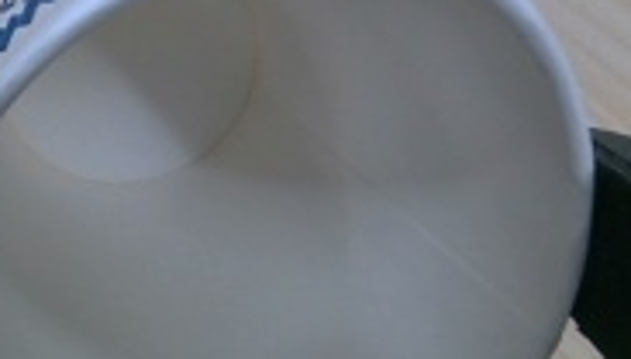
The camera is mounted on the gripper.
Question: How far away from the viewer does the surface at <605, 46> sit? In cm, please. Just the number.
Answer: 20.2

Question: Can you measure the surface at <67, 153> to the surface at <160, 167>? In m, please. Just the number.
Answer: 0.020

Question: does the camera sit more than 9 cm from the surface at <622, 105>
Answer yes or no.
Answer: yes

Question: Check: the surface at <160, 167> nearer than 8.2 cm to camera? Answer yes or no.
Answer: no

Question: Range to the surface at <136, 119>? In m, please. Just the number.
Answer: 0.155

